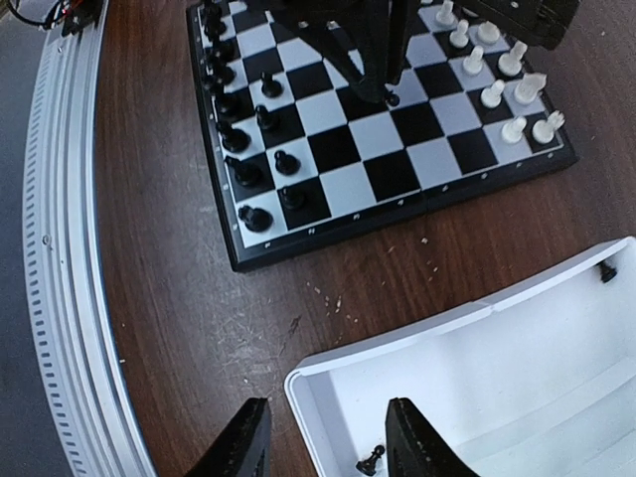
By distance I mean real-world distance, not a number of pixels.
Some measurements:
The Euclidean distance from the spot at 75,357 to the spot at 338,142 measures 31 centimetres.
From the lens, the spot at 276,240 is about 23 centimetres away.
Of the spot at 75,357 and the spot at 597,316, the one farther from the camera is the spot at 75,357.
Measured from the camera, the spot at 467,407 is 21 centimetres away.
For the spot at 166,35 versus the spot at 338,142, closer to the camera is the spot at 338,142.
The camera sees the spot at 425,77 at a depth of 23 centimetres.
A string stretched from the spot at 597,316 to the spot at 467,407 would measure 13 centimetres.
